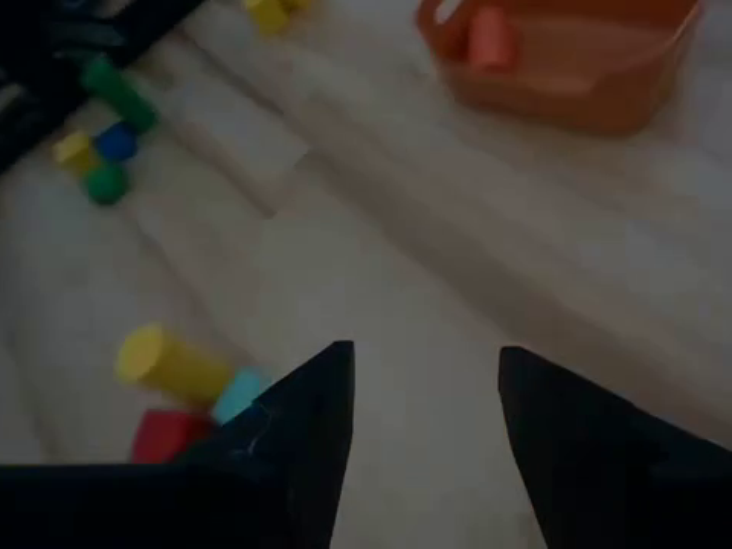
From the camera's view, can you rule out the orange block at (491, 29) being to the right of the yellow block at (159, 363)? no
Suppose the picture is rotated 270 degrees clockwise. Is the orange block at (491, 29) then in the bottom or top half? top
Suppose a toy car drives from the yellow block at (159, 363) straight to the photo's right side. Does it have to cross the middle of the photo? yes
